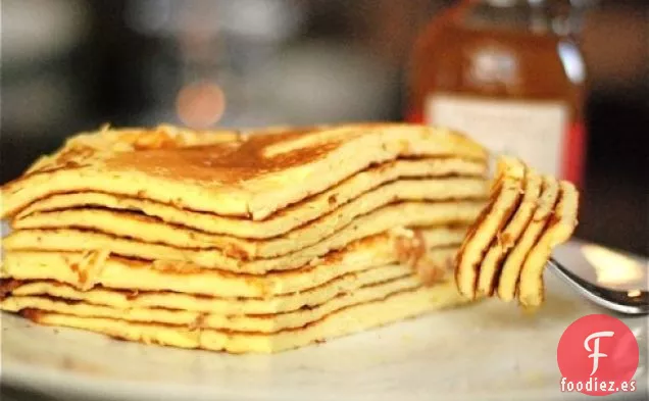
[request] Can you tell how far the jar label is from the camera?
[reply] 50.0 centimetres.
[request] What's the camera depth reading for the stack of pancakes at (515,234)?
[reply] 34.5 centimetres.
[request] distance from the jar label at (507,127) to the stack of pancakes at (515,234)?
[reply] 15.9 centimetres.
